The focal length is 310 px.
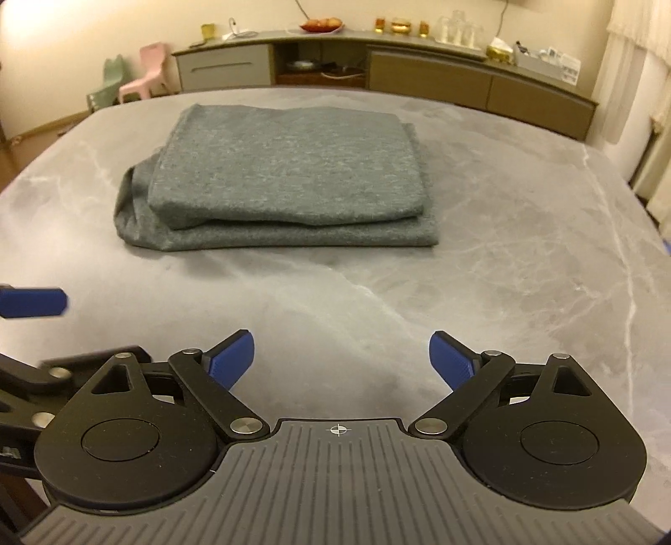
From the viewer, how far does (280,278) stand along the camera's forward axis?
21.5cm

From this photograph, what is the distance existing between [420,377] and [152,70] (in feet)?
7.92

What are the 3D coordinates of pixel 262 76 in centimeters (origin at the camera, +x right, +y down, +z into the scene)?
(-39.5, -98.7, 130.7)

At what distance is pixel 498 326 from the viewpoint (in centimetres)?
19.2

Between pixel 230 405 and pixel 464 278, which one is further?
pixel 464 278

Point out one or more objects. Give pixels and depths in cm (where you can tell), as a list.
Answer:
- grey-green garment (285,176)
- grey marble table (503,260): 23.2 cm

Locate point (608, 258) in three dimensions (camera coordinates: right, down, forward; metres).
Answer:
(0.278, -0.016, 0.239)

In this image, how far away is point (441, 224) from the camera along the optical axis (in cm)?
25.7

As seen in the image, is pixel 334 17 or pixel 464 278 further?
pixel 334 17

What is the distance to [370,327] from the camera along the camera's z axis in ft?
0.63

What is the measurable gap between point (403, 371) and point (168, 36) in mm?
2357

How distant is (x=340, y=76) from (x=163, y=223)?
1.41 metres

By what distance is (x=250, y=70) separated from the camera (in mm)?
1288

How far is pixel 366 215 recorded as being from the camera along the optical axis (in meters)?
0.23

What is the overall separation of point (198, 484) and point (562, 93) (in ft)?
5.56

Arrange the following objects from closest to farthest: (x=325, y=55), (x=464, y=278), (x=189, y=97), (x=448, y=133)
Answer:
(x=464, y=278)
(x=448, y=133)
(x=189, y=97)
(x=325, y=55)

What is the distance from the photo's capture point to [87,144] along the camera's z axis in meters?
0.42

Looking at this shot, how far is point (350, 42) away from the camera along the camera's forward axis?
45.10 inches
